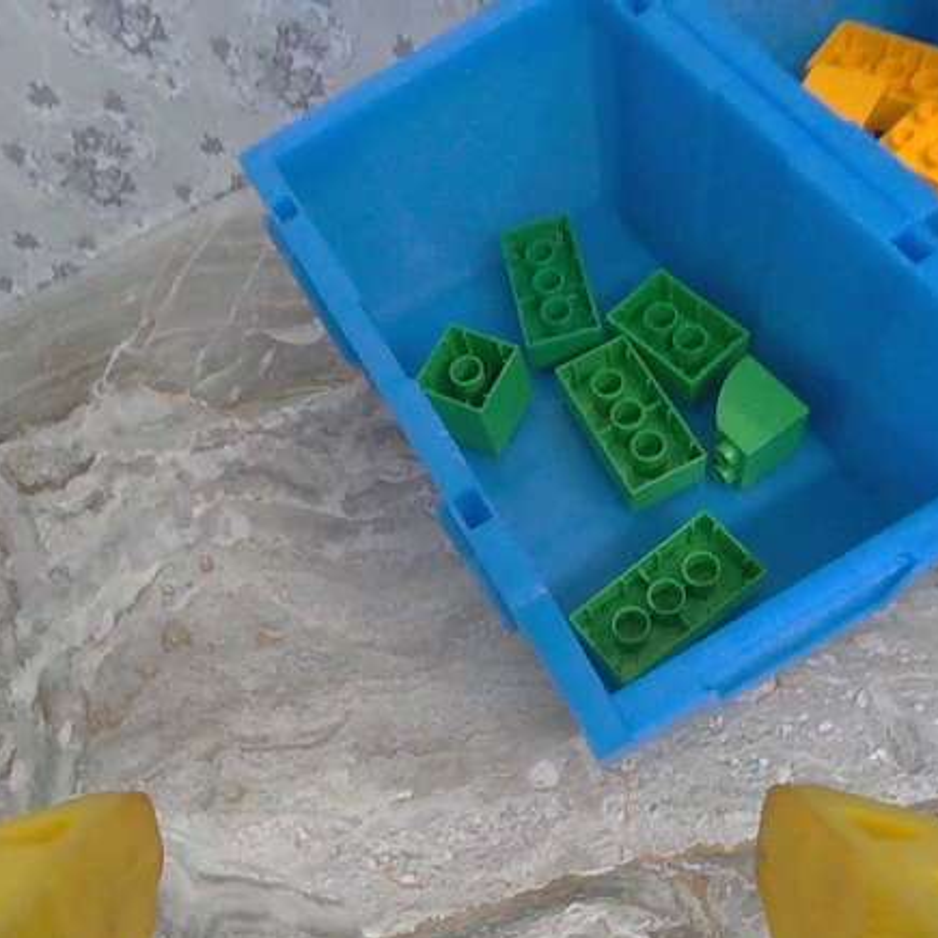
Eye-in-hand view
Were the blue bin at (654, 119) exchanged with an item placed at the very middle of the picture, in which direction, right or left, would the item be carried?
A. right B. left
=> A
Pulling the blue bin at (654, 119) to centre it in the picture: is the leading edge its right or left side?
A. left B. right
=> A
